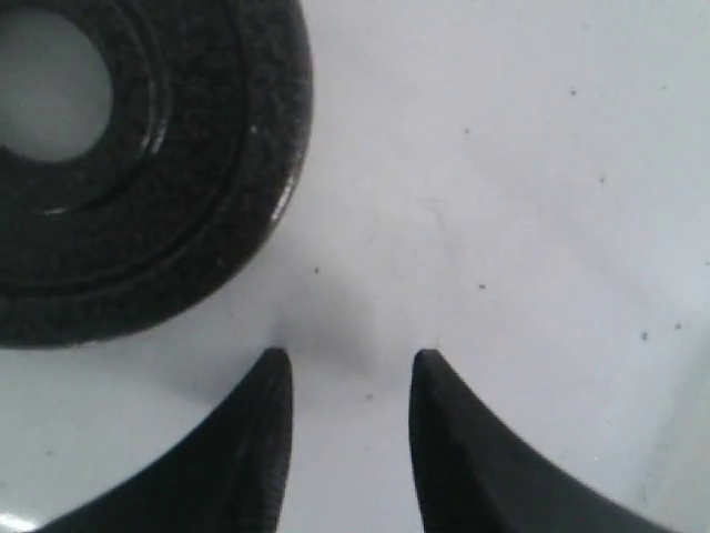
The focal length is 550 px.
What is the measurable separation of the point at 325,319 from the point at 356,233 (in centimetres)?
2.0

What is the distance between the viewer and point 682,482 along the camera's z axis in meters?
0.157

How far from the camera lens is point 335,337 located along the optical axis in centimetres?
12.1

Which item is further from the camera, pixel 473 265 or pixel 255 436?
pixel 473 265

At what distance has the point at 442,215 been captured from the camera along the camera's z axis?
0.386 ft

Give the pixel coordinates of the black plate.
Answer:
[123,179]

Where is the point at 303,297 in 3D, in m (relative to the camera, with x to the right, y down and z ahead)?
(-0.011, 0.012, 0.117)

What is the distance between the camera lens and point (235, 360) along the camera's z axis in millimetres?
118

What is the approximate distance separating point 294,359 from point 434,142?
0.182 feet

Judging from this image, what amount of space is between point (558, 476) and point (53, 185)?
0.090 metres

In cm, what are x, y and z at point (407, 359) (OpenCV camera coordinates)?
(1.3, 2.7, 12.7)

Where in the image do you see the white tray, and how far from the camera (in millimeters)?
(521, 167), 118 millimeters

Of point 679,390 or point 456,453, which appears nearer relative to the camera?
point 456,453

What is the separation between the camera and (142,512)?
6.2 centimetres

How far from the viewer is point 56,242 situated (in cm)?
9.4

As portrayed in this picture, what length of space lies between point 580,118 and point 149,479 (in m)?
0.105

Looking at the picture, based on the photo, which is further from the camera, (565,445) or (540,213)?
(565,445)

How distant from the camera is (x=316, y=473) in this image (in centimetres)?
13.1

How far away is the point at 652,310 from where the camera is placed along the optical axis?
137 mm
